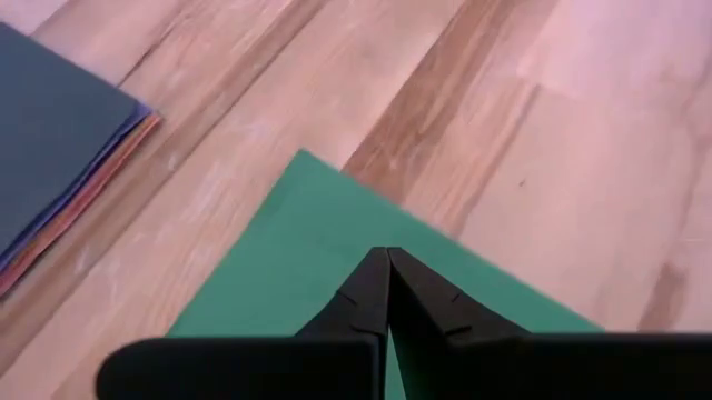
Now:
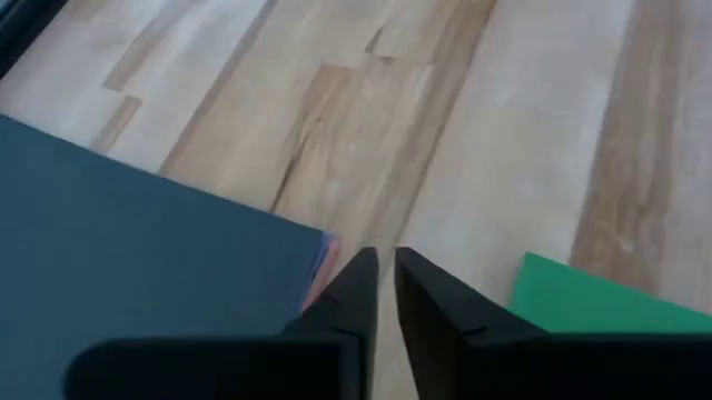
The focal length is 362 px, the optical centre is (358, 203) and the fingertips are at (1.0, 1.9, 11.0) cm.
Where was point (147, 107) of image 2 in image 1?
out of view
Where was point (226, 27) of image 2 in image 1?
out of view
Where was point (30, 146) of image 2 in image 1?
out of view
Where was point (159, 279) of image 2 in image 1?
out of view
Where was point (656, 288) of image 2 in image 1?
[402, 200]
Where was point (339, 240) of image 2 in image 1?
[163, 117]
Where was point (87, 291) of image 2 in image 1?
out of view
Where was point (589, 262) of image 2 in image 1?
[358, 171]
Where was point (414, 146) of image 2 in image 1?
[257, 55]
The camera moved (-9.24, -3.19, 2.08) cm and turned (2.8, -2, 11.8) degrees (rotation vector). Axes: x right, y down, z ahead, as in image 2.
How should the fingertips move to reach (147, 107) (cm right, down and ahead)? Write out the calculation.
In image 1: out of view, so can't triangulate
Estimated depth ≈ 23.3 cm
Right of the camera ≈ -13.8 cm
Down from the camera ≈ -6.3 cm
Offset = (right, down, depth) − fingertips = (-13.8, -6.3, 23.3) − (1.0, 1.9, 11.0) = (-14.8, -8.2, 12.3) cm
Between the fingers? no
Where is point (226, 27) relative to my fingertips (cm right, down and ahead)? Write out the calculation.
In image 1: out of view, so can't triangulate
Estimated depth ≈ 24.7 cm
Right of the camera ≈ -9.1 cm
Down from the camera ≈ -12.2 cm
Offset = (right, down, depth) − fingertips = (-9.1, -12.2, 24.7) − (1.0, 1.9, 11.0) = (-10.1, -14.1, 13.7) cm
Between the fingers? no
